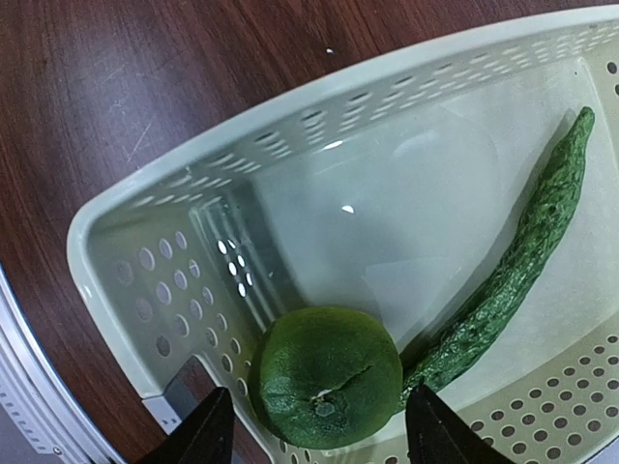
If a level laser beam moves upward across the image from its bottom, which of the round green pepper at (328,378) or the long bumpy cucumber does it cross first? the round green pepper
If the frame were rotated by one half-turn, where would the long bumpy cucumber sit relative to the round green pepper at (328,378), left or right? left
Once the image is turned upside down by a half-turn rotation, is the long bumpy cucumber on the right or left of the round green pepper at (328,378)? left
For a loop over y counting down from height-1 in top-left-origin pixel coordinates, which is reached first, the round green pepper at (328,378) or the long bumpy cucumber? the round green pepper
